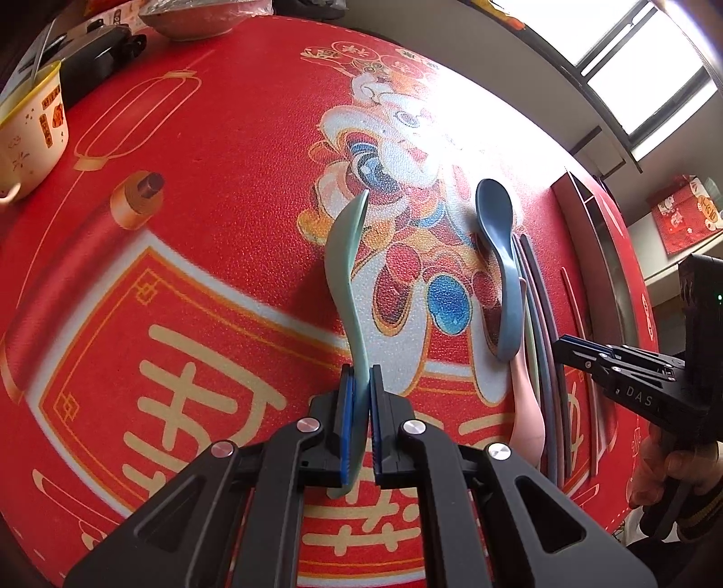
closer to camera (the mint spoon at [346, 263] vs pixel [454, 336])	the mint spoon at [346, 263]
pixel [523, 396] → the mint spoon at [346, 263] length	13.9cm
camera-to-pixel [141, 388] distance	9.4cm
pixel [148, 206] range from camera	12.2cm
camera range to pixel [525, 114]	94.7cm
